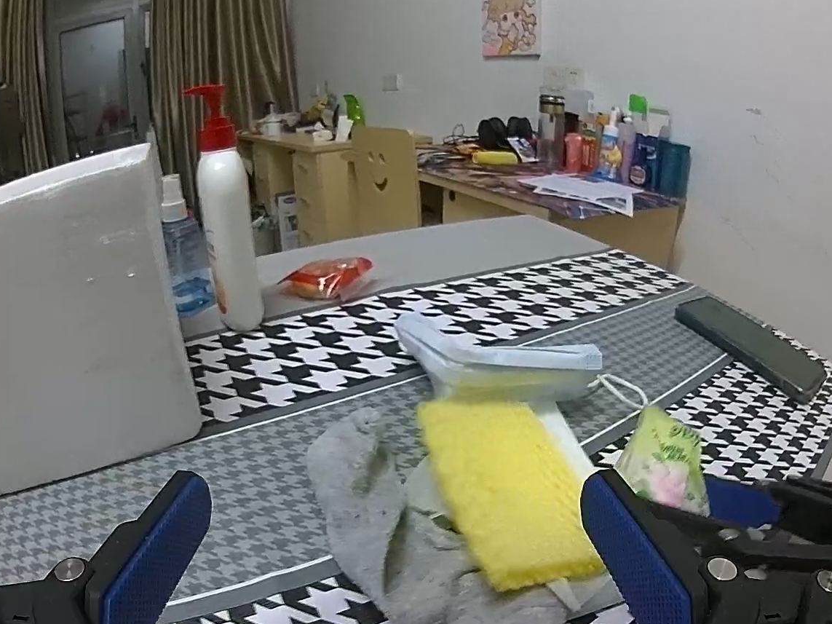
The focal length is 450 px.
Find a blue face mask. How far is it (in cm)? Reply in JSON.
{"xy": [506, 362], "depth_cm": 22.7}
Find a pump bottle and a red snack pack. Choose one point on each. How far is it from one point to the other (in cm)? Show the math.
Pump bottle: pixel (227, 220), depth ≈ 30.8 cm
Red snack pack: pixel (330, 276), depth ≈ 39.5 cm
Gap in the image plane ≈ 7.3 cm
Depth gap = 39.5 - 30.8 = 8.7 cm
Total distance = √(gap in the image plane² + depth gap²) = √(7.3² + 8.7²) = 11.4 cm
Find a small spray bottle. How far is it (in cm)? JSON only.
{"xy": [183, 266], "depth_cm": 37.0}
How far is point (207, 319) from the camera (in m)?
0.374
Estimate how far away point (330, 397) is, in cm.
28.2
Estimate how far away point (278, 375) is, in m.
0.304
